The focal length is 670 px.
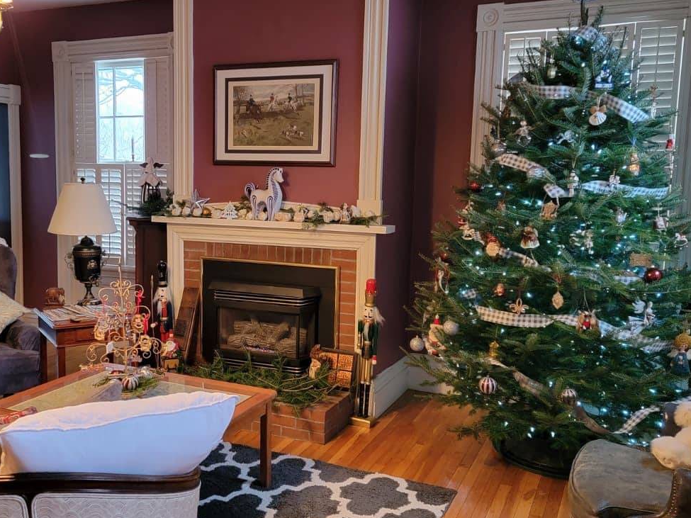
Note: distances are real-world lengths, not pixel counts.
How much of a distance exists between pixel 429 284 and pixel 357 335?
53 centimetres

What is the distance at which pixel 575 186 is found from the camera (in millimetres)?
3143

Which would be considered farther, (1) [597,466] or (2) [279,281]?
(2) [279,281]

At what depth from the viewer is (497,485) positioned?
10.7ft

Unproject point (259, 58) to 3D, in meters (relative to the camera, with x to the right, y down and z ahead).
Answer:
(-0.53, -1.23, 4.05)

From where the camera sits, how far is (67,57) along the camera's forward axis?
5330 millimetres

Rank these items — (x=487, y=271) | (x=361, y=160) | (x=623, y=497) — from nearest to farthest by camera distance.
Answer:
(x=623, y=497) < (x=487, y=271) < (x=361, y=160)

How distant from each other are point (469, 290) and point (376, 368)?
0.99m

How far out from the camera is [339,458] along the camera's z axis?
3.47 m

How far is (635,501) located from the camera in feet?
7.02

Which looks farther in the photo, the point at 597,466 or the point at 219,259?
the point at 219,259

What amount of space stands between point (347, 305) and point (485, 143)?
1.21 metres

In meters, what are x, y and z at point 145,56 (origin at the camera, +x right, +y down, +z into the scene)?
(-1.58, -1.60, 5.12)

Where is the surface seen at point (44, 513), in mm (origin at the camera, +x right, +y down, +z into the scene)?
(-701, 594, 1493)

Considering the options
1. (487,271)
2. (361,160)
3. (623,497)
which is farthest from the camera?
(361,160)

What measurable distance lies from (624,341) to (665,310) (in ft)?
1.01

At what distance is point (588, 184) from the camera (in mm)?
3164

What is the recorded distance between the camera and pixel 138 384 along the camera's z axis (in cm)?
285

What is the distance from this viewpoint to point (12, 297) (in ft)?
13.3

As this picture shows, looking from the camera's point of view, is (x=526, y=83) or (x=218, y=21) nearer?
(x=526, y=83)

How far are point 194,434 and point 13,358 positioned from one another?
251 cm

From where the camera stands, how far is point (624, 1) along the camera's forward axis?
160 inches

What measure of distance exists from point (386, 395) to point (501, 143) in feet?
5.86
